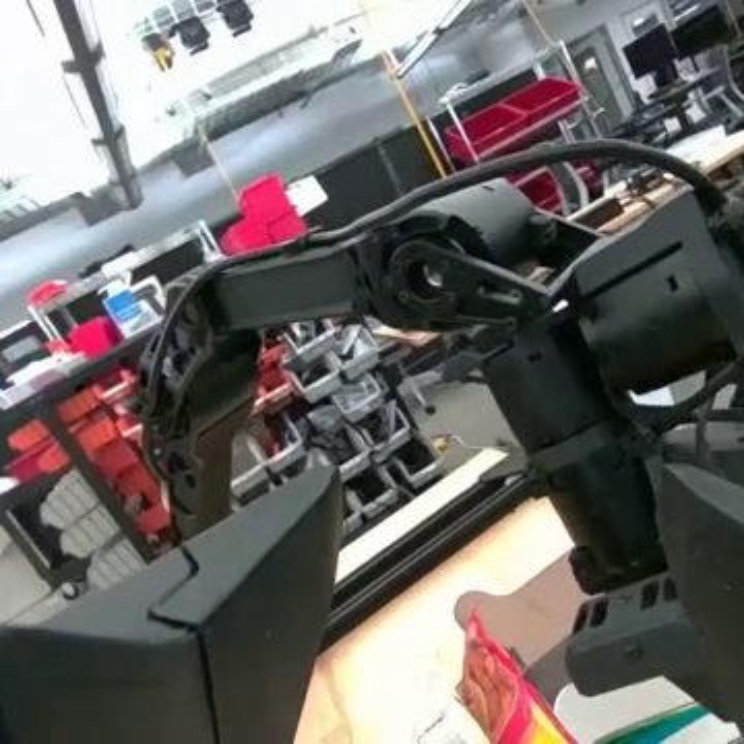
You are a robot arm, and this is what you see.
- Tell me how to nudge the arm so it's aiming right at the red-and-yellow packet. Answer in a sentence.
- 2.3 centimeters to the right and 21.3 centimeters down should do it.
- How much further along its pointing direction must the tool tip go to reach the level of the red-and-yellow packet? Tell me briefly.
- 15.9 centimeters in the pointing direction.
